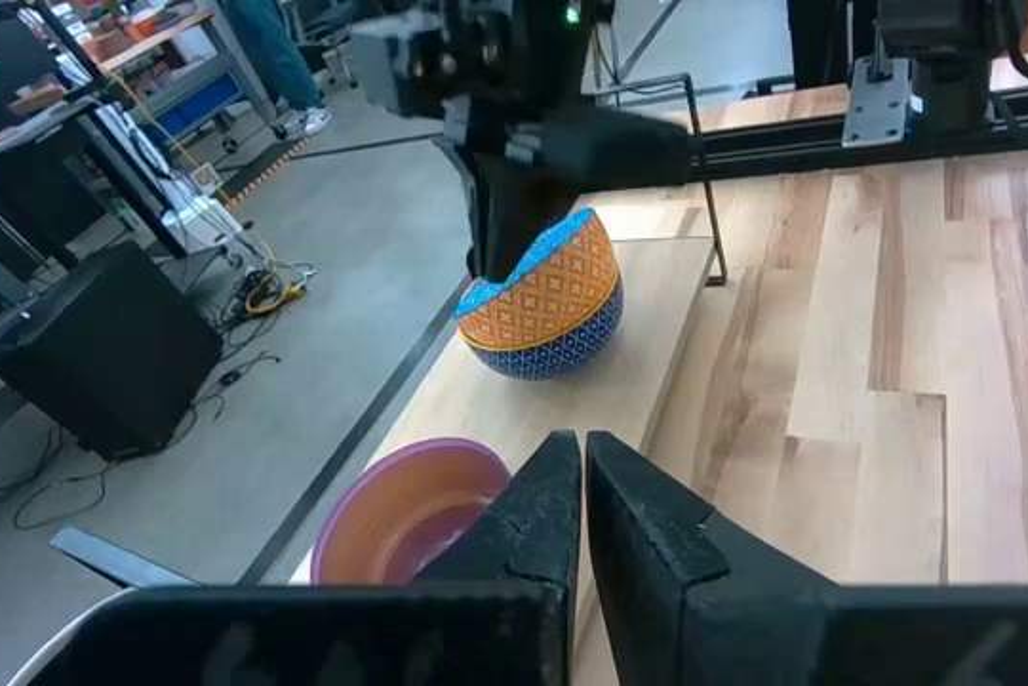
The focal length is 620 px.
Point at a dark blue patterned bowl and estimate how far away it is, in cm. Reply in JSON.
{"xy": [554, 359], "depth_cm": 40.7}
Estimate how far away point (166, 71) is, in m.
4.394
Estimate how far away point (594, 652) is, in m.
0.344
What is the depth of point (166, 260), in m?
3.505
